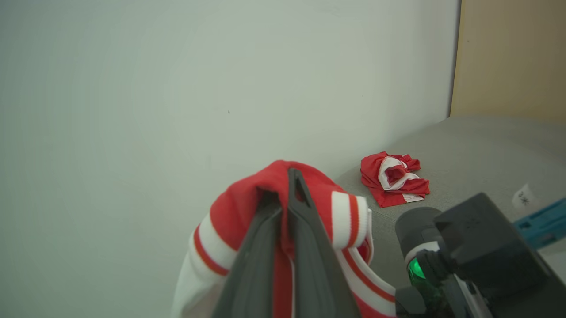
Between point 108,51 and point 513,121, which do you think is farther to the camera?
point 513,121

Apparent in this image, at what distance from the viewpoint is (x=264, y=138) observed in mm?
650

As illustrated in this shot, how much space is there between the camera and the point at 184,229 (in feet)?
1.864

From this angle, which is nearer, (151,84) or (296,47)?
(151,84)

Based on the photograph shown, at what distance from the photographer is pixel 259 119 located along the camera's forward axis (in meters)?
0.625

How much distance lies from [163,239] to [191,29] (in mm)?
516

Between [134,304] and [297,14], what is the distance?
91.4 cm

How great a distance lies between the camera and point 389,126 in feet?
3.326

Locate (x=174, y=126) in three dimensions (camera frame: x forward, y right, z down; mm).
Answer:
(502, -262, -98)

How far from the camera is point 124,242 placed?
491 mm

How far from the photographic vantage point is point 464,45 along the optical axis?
1039 mm

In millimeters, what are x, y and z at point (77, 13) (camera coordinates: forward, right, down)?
(356, -378, -283)

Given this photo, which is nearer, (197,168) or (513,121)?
(197,168)

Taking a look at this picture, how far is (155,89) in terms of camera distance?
0.462 meters

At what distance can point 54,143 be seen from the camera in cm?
38.4

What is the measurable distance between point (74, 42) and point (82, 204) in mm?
320

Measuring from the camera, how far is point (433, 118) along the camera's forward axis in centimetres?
127.0

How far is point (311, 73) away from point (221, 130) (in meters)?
0.350

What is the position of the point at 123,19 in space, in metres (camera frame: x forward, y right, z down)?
(0.397, -0.319, -0.294)

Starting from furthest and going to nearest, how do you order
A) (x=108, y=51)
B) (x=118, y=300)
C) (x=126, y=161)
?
(x=118, y=300) → (x=126, y=161) → (x=108, y=51)

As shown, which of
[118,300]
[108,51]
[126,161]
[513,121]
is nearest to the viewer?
[108,51]

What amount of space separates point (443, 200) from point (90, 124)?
785mm

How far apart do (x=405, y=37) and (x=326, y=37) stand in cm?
46.9
